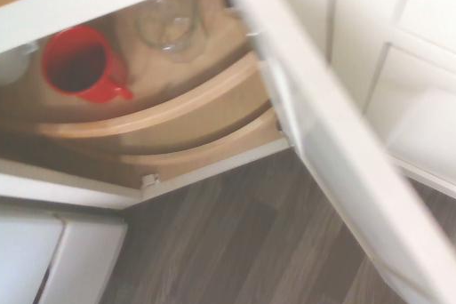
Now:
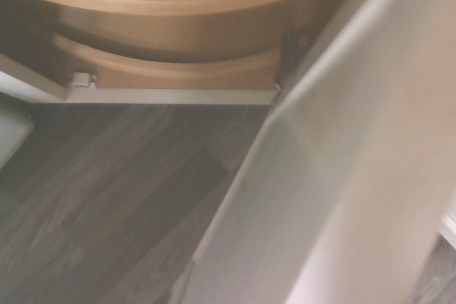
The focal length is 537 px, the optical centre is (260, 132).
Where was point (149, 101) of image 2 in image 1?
[200, 178]
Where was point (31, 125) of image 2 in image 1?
[126, 226]
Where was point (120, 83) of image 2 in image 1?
[175, 172]
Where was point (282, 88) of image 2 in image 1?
[286, 133]
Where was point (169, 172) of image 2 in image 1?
[234, 226]
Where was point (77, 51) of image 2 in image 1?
[139, 161]
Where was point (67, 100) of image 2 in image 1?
[144, 198]
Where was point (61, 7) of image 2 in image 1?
[120, 135]
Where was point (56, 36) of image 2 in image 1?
[122, 156]
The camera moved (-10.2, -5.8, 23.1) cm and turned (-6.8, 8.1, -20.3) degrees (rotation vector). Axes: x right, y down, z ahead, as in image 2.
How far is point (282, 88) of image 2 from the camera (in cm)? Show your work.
In image 1: (286, 133)
Lens distortion: small
Corrected for the turn = (286, 133) rotated by (6.8, -8.1, 20.3) degrees = (221, 66)
Disparity in x = 221 - 282 = -61 px
Pixels from centre = 221 - 260 = -39 px
Depth = (focal length * move right - pixels from centre * move ahead) / disparity = (537 * (-10.2) - (-39) * 23.1) / (-61) = (-5477.4 - (-900.9)) / (-61) = -4576.5 / (-61) = 75.0 cm
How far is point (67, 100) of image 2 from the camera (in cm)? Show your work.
In image 1: (144, 198)
Lens distortion: small
Corrected for the turn = (144, 198) rotated by (6.8, -8.1, 20.3) degrees = (58, 77)
Disparity in y = 77 - 100 = -23 px
Pixels from centre = 77 - 132 = -55 px
Depth = (focal length * move down - pixels from centre * move ahead) / disparity = (537 * (-5.8) - (-55) * 23.1) / (-23) = (-3114.6 - (-1270.5)) / (-23) = -1844.1 / (-23) = 80.2 cm
